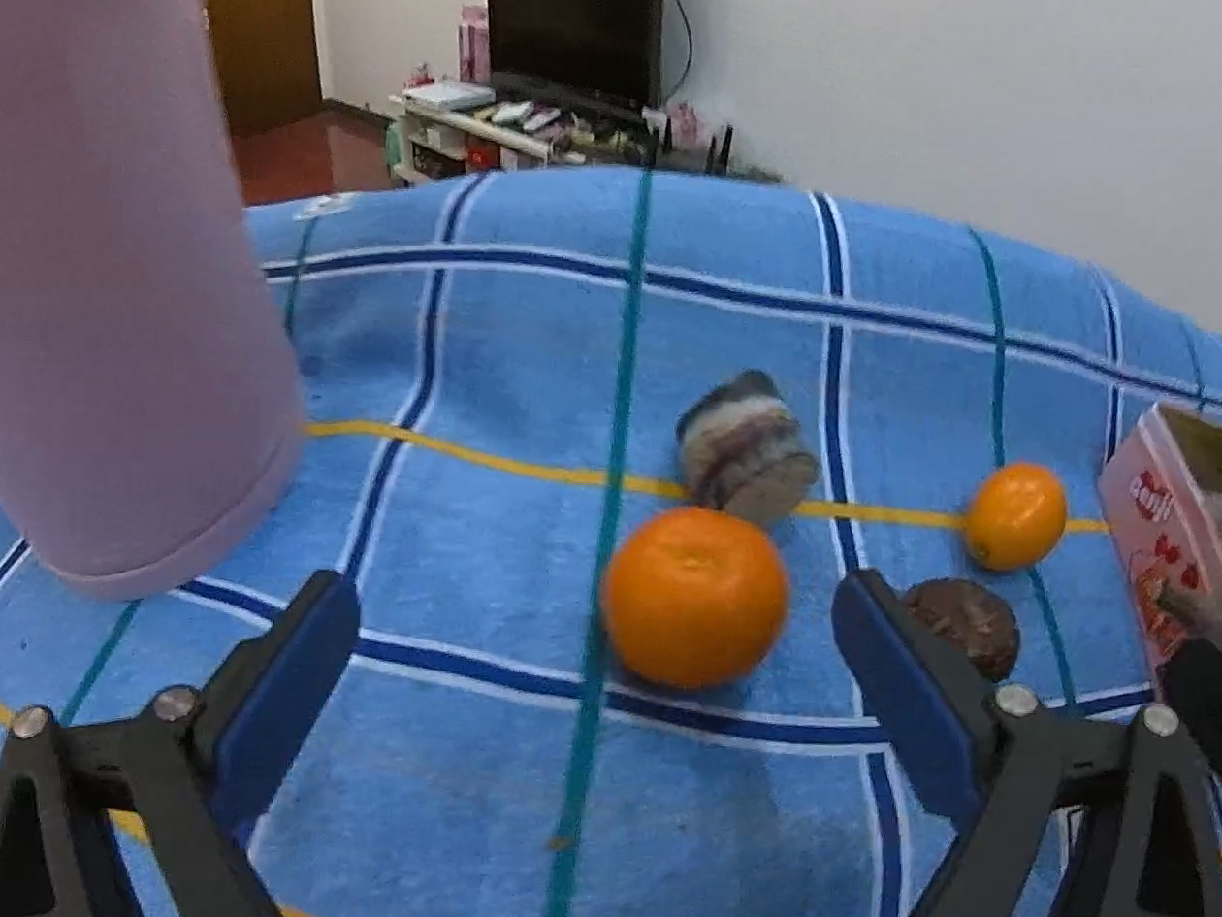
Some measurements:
Q: Estimate how far from the lens the smaller orange @ 1015,515 is. Roughly is fine. Tell me briefly.
A: Roughly 6 inches.
Q: How far off is the fallen jar @ 749,450 from whoever took this picture? Roughly is fine. Tell me briefly.
A: Close to 7 inches.
Q: The fallen jar @ 749,450 less wide than 4 inches?
A: yes
